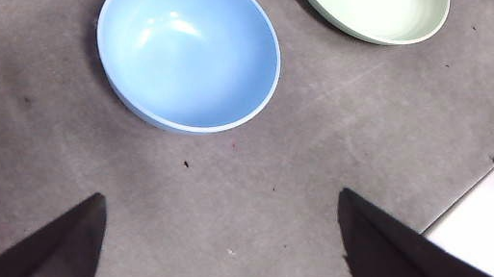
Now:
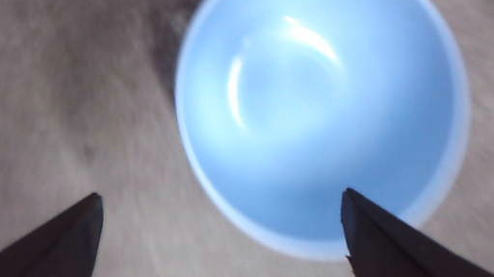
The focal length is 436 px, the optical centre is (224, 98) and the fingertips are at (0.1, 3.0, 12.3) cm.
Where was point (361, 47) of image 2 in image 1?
[219, 33]
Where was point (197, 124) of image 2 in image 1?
[114, 65]
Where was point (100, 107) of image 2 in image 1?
[38, 71]
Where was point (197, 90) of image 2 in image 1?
[112, 46]
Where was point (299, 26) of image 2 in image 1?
[180, 18]
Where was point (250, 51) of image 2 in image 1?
[148, 30]
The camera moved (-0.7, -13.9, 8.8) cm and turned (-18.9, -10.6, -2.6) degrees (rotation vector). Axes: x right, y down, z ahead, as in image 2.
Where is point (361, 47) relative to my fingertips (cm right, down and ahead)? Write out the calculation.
In image 1: (219, 33)
Lens distortion: small
With the camera's turn undone = (219, 33) rotated by (18.9, 10.6, 2.6) degrees = (312, -129)
Parallax in y = -129 - 47 = -176 px
Pixels from centre = -129 - 98 = -227 px
Depth = (focal length * move down - pixels from centre * move ahead) / parallax = (436 * (-13.9) - (-227) * 8.8) / (-176) = (-6060.4 - (-1997.6)) / (-176) = -4062.8 / (-176) = 23.1 cm
Right of the camera = (x - centre x) * depth / focal length = (361 - 224) * 23.1 / 436 = 7.3 cm
Down from the camera = (y - centre y) * depth / focal length = (47 - 98) * 23.1 / 436 = -2.7 cm
From the fingertips = (right, down, depth) - fingertips = (7.3, -2.7, 23.1) - (0.1, 3.0, 12.3) = (7.2, -5.7, 10.8) cm
Would the fingertips close on that exact spot? no
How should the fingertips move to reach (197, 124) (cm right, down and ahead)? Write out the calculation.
In image 1: (114, 65)
Lens distortion: small
With the camera's turn undone = (114, 65) rotated by (18.9, 10.6, 2.6) degrees = (197, -90)
Parallax in y = -90 - 124 = -214 px
Pixels from centre = -90 - 98 = -188 px
Depth = (focal length * move down - pixels from centre * move ahead) / parallax = (436 * (-13.9) - (-188) * 8.8) / (-214) = (-6060.4 - (-1654.4)) / (-214) = -4406 / (-214) = 20.6 cm
Right of the camera = (x - centre x) * depth / focal length = (197 - 224) * 20.6 / 436 = -1.3 cm
Down from the camera = (y - centre y) * depth / focal length = (124 - 98) * 20.6 / 436 = 1.2 cm
From the fingertips = (right, down, depth) - fingertips = (-1.3, 1.2, 20.6) - (0.1, 3.0, 12.3) = (-1.4, -1.8, 8.3) cm
Would the fingertips close on that exact spot? no
